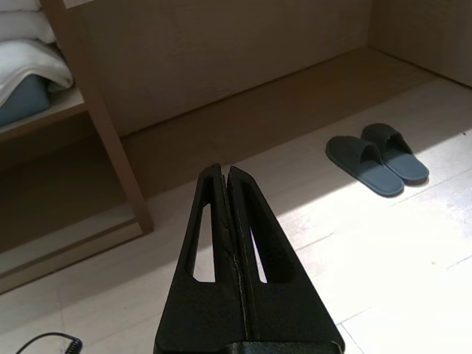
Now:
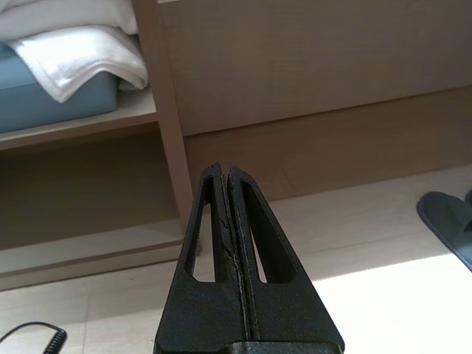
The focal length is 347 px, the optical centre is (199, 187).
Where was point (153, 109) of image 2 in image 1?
[81, 100]
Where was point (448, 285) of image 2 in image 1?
[357, 204]
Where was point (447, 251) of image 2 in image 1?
[352, 179]
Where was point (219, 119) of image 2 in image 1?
[149, 115]
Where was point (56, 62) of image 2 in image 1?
out of view
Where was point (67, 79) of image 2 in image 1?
[0, 86]
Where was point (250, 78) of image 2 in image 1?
[168, 72]
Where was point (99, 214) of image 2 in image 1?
[54, 215]
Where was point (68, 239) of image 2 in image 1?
[28, 242]
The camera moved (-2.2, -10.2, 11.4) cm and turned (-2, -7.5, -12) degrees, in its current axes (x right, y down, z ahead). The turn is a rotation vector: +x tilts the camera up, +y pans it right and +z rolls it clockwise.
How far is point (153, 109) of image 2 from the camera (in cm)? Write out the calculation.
In image 1: (81, 100)
Lens distortion: small
Without the rotation = (81, 100) rotated by (2, 7.5, 12) degrees = (150, 72)
Parallax in y = 72 - 109 = -37 px
Pixels from centre = 72 - 187 = -115 px
Depth = (focal length × move down - pixels from centre × move ahead) / parallax = (347 × (-10.2) - (-115) × 11.4) / (-37) = (-3539.4 - (-1311)) / (-37) = -2228.4 / (-37) = 60.2 cm
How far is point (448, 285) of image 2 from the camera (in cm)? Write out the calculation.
In image 1: (357, 204)
Lens distortion: small
Without the rotation = (357, 204) rotated by (2, 7.5, 12) degrees = (408, 232)
Parallax in y = 232 - 285 = -53 px
Pixels from centre = 232 - 187 = 45 px
Depth = (focal length × move down - pixels from centre × move ahead) / parallax = (347 × (-10.2) - 45 × 11.4) / (-53) = (-3539.4 - 513) / (-53) = -4052.4 / (-53) = 76.5 cm
